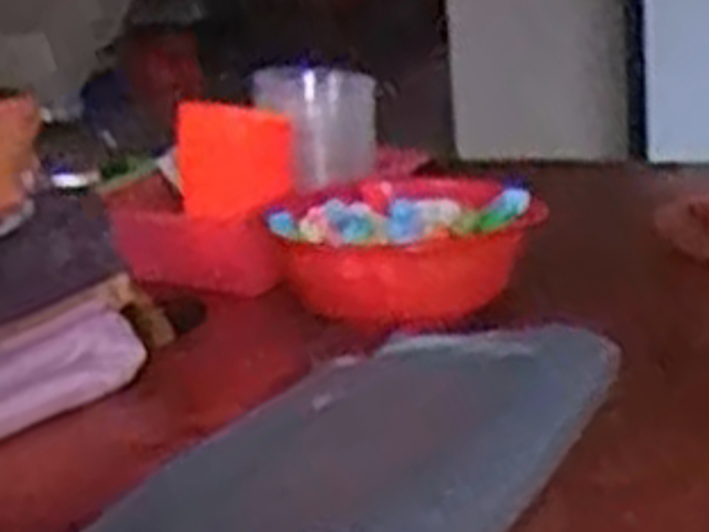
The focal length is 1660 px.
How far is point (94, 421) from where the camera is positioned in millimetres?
1284

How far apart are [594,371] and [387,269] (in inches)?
9.74

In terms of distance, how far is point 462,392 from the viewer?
1.16 metres

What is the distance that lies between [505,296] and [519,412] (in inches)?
7.29

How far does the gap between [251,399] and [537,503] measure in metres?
0.35

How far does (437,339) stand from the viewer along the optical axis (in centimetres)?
125.1

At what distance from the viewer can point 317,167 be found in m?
1.78

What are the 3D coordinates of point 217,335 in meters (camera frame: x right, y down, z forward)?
(-0.115, 0.059, 1.418)

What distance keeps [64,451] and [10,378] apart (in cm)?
7.4

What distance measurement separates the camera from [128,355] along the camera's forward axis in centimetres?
131.2

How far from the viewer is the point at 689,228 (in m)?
1.52

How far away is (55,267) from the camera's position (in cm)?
123.2

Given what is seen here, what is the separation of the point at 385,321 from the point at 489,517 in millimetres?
309

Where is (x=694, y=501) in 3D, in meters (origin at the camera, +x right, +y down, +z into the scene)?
(0.212, 0.147, 1.020)

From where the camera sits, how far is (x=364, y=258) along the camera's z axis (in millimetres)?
1380

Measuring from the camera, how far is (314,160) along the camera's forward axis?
1760 millimetres

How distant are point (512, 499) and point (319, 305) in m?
0.38

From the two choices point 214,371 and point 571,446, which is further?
point 214,371

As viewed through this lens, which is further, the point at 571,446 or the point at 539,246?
the point at 539,246

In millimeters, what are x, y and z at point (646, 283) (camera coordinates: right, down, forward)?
(241, 13, 1365)
